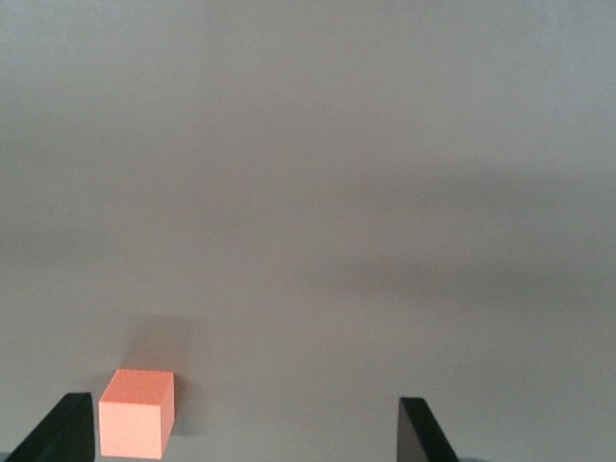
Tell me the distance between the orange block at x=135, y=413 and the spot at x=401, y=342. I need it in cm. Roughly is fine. Approx. 27 centimetres
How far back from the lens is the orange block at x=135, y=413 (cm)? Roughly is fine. Approx. 49 centimetres
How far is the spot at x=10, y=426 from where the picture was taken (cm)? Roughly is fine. Approx. 56 centimetres
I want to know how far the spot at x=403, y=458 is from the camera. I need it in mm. Approx. 143 millimetres
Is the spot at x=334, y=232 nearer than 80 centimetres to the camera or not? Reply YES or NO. YES
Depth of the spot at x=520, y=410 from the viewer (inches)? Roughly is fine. Approx. 23 inches
